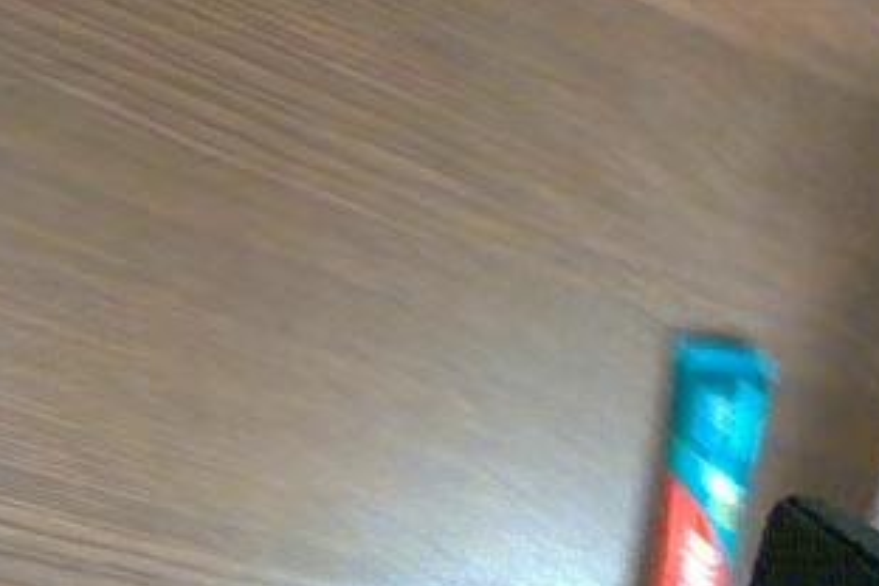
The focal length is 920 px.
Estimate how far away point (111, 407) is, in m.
0.324
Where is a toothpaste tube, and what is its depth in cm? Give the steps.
Position in the image: (719, 367)
Edge pixels: (660, 514), (735, 523)
Apparent size = sqrt((735 - 660)^2 + (523 - 514)^2) = 76 px
Real size: about 2.7 cm
Distance = focal length * real size / apparent size = 920 * 2.7 / 76 = 32.7 cm
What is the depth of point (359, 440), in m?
0.336
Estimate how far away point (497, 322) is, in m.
0.337
